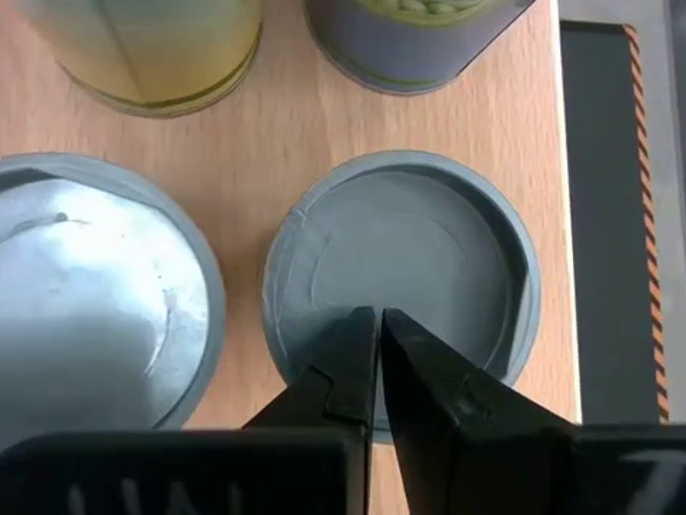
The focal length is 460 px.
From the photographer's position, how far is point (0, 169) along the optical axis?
87 millimetres

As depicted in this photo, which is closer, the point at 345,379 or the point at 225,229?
the point at 345,379

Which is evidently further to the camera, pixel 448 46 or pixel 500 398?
pixel 448 46

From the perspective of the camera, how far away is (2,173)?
8.7 cm

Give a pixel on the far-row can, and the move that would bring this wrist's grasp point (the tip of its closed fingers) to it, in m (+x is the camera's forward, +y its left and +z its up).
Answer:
(419,40), offset (0.030, -0.012, 0.084)

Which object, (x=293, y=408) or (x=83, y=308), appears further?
(x=83, y=308)

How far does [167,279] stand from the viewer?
0.327ft

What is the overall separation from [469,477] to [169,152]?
0.556 feet

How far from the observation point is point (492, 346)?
4.69 inches

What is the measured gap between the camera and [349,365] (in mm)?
76

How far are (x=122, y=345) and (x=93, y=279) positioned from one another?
0.015m

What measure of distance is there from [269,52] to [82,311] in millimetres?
137

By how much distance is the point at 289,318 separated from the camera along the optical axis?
0.113 meters

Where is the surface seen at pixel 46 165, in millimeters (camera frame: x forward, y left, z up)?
(89, 57, 18)

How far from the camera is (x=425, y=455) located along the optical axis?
7.1cm

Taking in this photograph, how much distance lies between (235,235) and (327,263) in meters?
0.079

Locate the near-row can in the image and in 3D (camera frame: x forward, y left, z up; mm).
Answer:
(45, 322), at (96, 61, -13)

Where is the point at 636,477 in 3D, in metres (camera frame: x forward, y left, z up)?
(0.036, -0.023, -0.017)

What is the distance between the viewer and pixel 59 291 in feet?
0.317
